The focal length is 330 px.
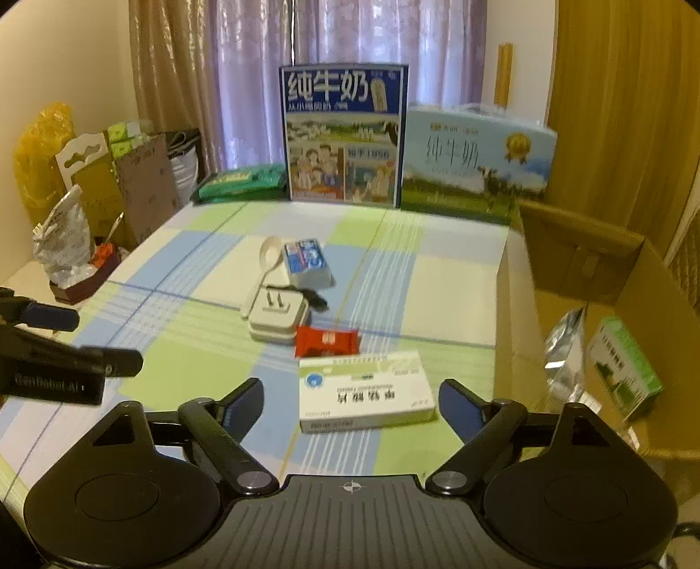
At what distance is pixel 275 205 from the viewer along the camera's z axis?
0.657 meters

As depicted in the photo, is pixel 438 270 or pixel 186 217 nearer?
pixel 438 270

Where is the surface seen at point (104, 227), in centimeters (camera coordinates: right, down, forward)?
(-95.0, -23.6, 102.4)

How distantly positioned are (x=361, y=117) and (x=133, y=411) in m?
0.573

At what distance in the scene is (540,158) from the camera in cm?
49.0

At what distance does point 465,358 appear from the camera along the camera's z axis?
349 mm

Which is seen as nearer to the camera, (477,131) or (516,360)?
(516,360)

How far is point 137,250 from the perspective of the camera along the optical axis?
0.535 metres

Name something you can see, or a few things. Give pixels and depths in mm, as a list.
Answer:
- cardboard box (570, 263): 392 mm
- medicine box (365, 391): 289 mm
- tabletop (454, 285): 450 mm

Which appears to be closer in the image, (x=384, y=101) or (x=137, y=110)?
(x=384, y=101)

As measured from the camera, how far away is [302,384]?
0.295 meters

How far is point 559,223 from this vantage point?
368mm

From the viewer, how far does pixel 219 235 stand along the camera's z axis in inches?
22.38

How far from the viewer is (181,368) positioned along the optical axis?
33.7cm

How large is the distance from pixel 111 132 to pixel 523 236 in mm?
1613

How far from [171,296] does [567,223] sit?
0.555 meters

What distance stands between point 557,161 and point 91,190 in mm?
1487

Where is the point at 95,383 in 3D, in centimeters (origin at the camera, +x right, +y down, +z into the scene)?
(-12.9, 4.8, 12.7)
